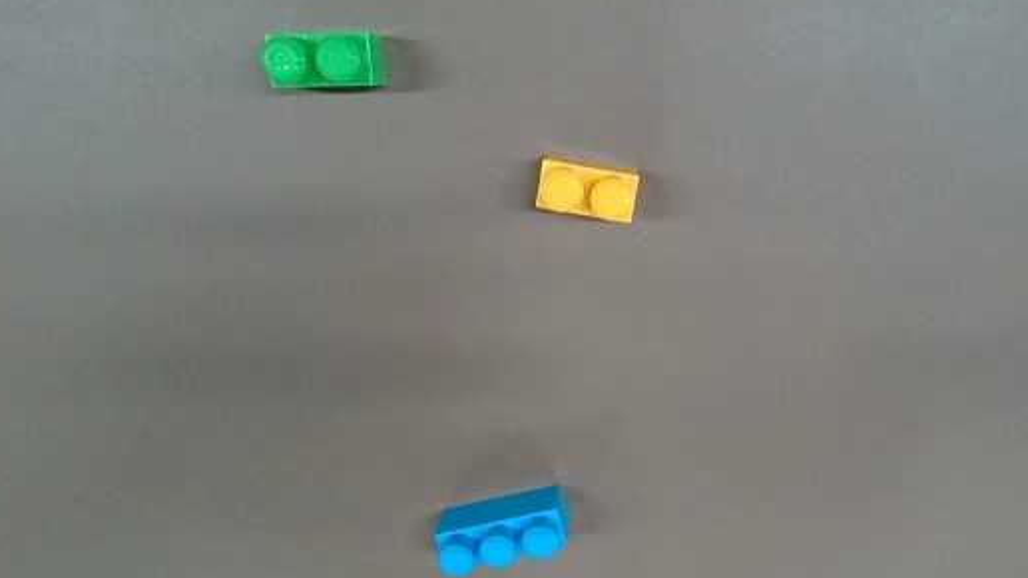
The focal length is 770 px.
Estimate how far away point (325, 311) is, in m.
0.555
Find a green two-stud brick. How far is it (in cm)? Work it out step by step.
Pixel: (329, 58)
Endpoints: (261, 60), (385, 60)
Size in the image = 385 - 261 = 124 px
True size ≈ 7.1 cm
Depth = focal length * true size / size in the image = 770 * 7.1 / 124 = 44.1 cm
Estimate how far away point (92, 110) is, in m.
0.510
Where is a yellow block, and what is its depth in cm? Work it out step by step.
Pixel: (572, 188)
Endpoints: (540, 182), (634, 199)
Size in the image = sqrt((634 - 540)^2 + (199 - 182)^2) = 96 px
True size ≈ 6.0 cm
Depth = focal length * true size / size in the image = 770 * 6.0 / 96 = 48.1 cm
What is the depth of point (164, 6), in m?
0.490
